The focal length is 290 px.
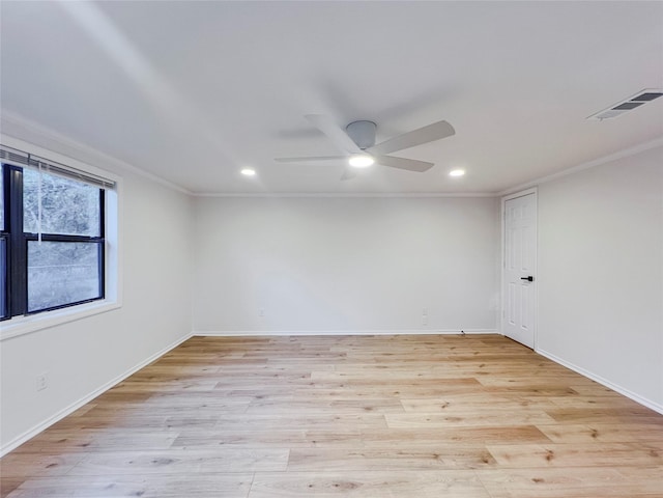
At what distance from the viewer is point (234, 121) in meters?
2.02

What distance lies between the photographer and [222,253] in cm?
455

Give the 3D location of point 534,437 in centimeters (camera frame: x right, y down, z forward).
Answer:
(143, 133, 207)

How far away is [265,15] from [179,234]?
362cm

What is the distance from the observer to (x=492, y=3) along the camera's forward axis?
1.06 metres

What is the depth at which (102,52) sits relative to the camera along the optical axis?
1.32 m

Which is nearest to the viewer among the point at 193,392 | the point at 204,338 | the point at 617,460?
the point at 617,460

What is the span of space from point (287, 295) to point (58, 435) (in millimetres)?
2842

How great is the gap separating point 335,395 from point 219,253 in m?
2.88

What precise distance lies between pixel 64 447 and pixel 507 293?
5.10 meters

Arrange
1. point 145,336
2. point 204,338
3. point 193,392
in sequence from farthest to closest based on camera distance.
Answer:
point 204,338 > point 145,336 > point 193,392

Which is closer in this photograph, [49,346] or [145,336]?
[49,346]

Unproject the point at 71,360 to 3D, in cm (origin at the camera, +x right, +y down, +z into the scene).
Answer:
(-213, 91, 240)

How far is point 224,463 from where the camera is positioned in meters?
1.83

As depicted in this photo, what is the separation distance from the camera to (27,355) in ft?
6.70

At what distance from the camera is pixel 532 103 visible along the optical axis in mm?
1775

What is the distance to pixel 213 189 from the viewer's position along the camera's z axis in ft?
13.9

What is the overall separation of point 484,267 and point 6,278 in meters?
5.30

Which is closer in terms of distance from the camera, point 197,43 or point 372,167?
point 197,43

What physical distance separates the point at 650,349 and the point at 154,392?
14.3 ft

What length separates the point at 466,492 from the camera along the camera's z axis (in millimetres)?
1618

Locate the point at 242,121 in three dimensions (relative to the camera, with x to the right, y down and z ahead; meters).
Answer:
(-0.61, -0.87, 2.02)

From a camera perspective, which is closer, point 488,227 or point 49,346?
point 49,346
